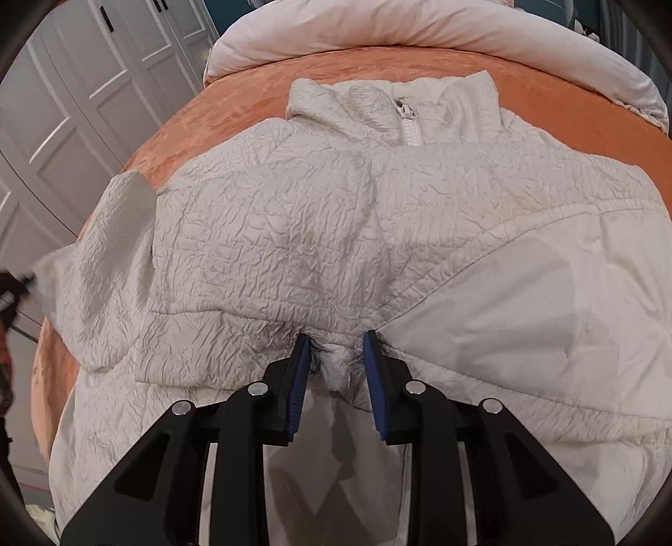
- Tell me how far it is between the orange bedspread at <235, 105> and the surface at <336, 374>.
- 508 mm.
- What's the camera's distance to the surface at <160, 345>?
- 115 mm.
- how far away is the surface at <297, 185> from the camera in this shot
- 132 mm.
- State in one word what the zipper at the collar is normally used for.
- Fastening
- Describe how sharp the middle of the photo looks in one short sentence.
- The middle of the photo is fairly sharp, with fabric creases clearly visible.
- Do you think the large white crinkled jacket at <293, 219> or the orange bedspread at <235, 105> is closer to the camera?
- The large white crinkled jacket.
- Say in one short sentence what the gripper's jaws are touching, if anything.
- The jaws are touching the pale, crinkled jacket, with some fabric bunched between their tips.
